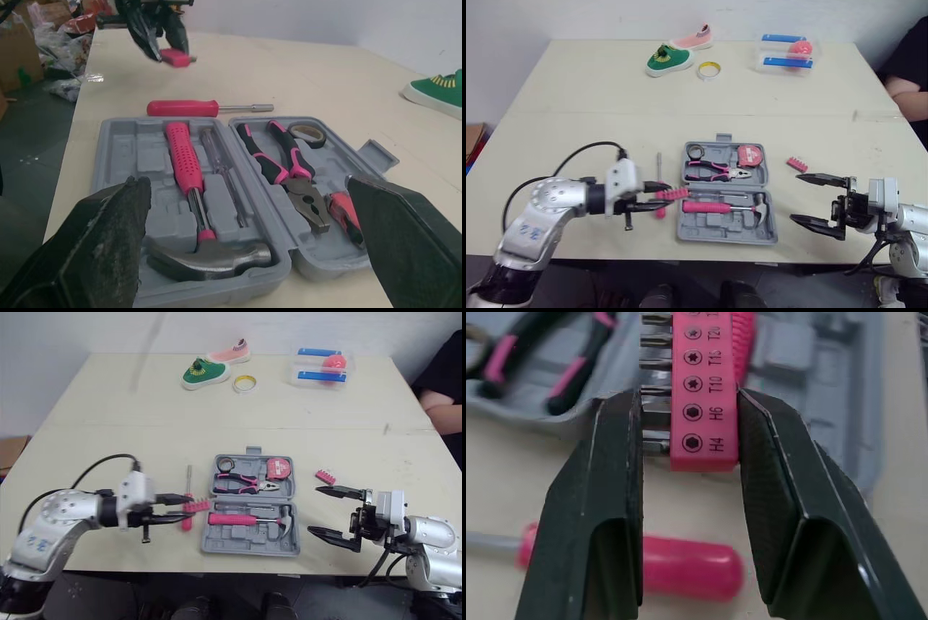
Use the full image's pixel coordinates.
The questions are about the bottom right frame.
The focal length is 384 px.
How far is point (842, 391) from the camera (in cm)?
18.5
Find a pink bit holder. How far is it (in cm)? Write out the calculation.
Pixel: (704, 385)
Edges: (672, 382), (738, 384)
Size in the image = sqrt((738 - 672)^2 + (384 - 382)^2) = 66 px
True size ≈ 1.6 cm
Depth = focal length * true size / size in the image = 384 * 1.6 / 66 = 9.3 cm
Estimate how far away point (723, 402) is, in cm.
9.1
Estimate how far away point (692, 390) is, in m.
0.09
